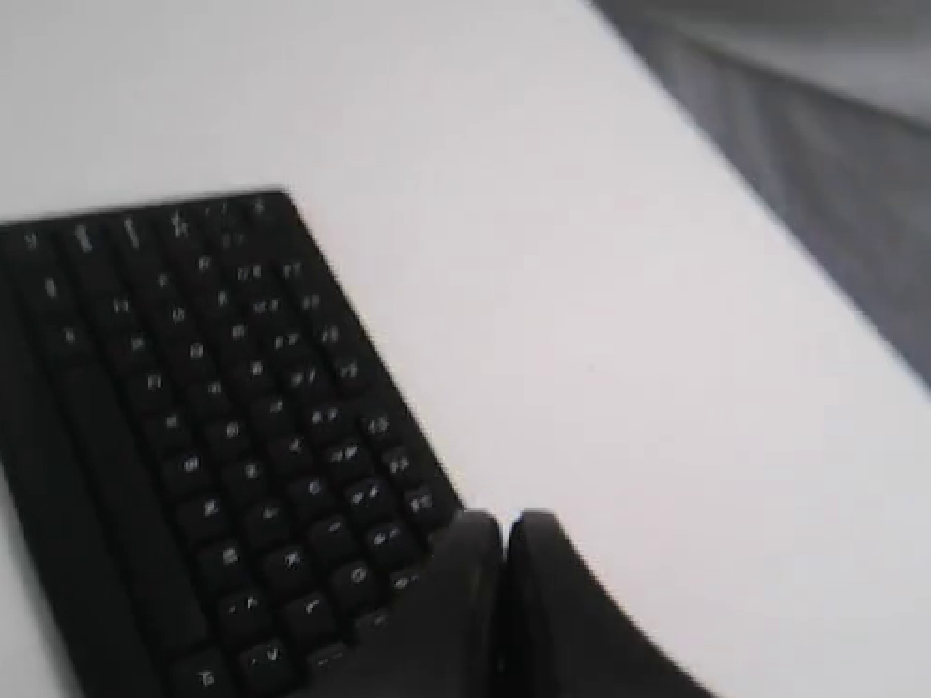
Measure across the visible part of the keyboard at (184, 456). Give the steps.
True size ≈ 14.7 cm
Endpoints: (21, 522), (389, 375)
Apparent size = √((389 − 21)² + (522 − 375)²) = 396 px
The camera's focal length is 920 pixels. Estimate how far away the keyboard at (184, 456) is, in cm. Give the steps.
Depth = focal length × true size / apparent size = 920 × 14.7 / 396 = 34.2 cm
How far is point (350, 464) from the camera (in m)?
0.360
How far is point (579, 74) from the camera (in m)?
0.651
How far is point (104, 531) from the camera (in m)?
0.317
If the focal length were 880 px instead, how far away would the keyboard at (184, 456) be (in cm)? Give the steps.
Depth = focal length × true size / apparent size = 880 × 14.7 / 396 = 32.7 cm
